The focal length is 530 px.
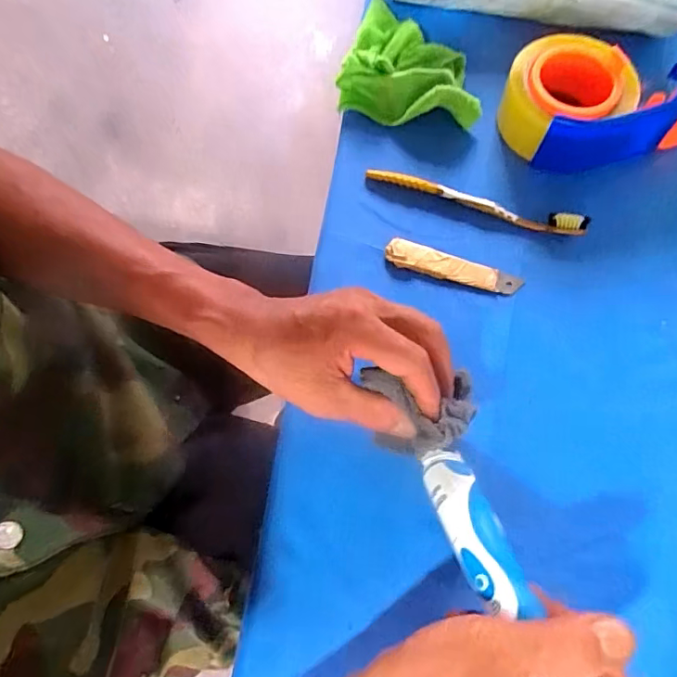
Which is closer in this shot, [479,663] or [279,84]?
[479,663]

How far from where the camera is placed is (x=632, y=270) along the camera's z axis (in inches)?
16.82

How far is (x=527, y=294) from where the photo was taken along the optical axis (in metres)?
0.42

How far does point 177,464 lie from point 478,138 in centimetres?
37.9

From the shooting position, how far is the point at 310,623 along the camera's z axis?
0.35 meters

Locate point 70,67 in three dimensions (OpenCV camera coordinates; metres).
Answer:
(-0.715, -0.723, 1.412)

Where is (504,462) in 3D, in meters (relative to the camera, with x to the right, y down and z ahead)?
(0.119, 0.089, 0.382)

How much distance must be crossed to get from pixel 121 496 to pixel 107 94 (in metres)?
1.34

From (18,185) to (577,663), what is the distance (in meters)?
0.40

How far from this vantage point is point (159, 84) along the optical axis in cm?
138.2

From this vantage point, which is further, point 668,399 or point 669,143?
point 669,143

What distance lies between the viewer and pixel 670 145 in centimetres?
45.7

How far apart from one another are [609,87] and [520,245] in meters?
0.15

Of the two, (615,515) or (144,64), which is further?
(144,64)

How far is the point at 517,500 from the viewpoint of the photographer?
1.218ft

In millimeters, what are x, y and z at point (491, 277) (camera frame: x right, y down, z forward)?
(124, -49, 428)

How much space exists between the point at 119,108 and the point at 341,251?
48.18 inches

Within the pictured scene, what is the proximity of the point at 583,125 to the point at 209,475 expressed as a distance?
0.43m

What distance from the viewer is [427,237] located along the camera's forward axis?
0.44 m

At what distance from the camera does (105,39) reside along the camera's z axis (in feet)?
4.51

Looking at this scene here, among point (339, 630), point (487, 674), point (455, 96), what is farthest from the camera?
point (455, 96)

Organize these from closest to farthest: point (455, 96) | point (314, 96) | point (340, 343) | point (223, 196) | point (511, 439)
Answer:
point (340, 343), point (511, 439), point (455, 96), point (223, 196), point (314, 96)

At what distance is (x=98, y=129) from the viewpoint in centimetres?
138.6
